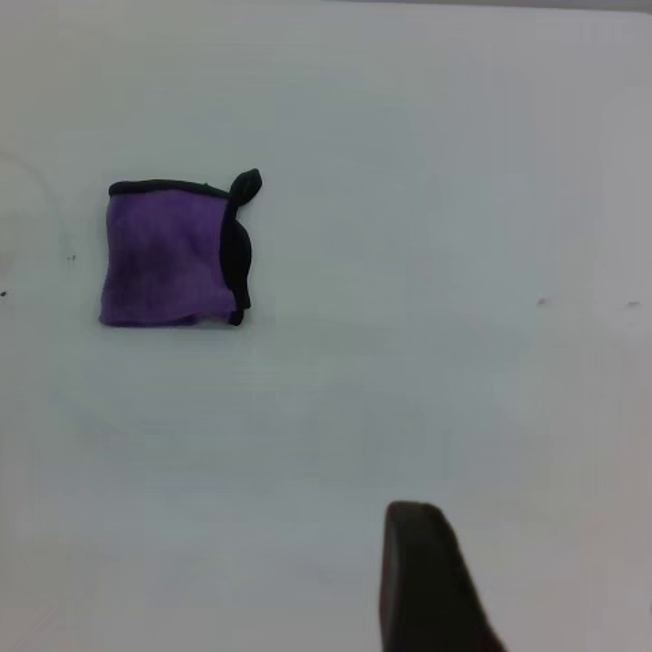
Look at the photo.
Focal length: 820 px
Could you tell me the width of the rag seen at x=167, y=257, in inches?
4 inches

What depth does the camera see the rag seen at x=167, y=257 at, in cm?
59 centimetres

